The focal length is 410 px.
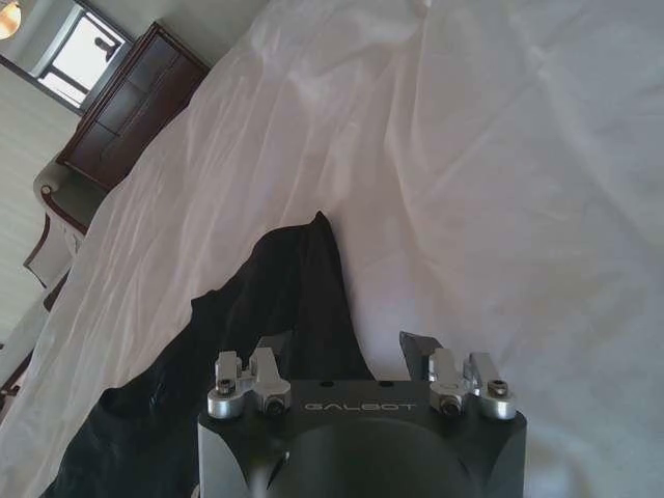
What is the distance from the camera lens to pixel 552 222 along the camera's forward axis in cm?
21.6

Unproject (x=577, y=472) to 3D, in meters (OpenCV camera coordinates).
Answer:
(0.099, 0.087, 0.160)

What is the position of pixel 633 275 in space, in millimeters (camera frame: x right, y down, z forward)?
(134, 10, 177)

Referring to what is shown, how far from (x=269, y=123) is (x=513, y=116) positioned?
0.416 metres

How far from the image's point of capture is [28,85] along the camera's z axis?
2.839m

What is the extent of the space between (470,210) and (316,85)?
0.369m

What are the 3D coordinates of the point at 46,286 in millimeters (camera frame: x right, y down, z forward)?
(-2423, 294, 3478)

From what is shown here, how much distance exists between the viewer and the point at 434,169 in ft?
0.960

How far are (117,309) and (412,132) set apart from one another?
552 millimetres

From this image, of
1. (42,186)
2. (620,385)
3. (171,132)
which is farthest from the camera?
(42,186)

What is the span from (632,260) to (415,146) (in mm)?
174

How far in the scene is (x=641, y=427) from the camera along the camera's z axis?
6.00 inches

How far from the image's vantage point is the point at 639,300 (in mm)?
171

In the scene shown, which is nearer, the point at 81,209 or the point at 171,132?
the point at 171,132

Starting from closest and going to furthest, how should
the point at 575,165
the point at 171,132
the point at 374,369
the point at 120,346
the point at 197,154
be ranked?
the point at 575,165, the point at 374,369, the point at 120,346, the point at 197,154, the point at 171,132

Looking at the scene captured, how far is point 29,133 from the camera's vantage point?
2.986 m

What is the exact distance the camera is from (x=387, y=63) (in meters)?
0.437

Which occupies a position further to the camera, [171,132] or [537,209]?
[171,132]

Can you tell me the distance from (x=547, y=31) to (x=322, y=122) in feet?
0.876

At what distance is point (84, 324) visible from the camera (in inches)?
30.39

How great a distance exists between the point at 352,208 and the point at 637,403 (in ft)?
0.784

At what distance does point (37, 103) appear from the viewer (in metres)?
2.905

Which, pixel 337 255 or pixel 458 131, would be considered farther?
pixel 337 255
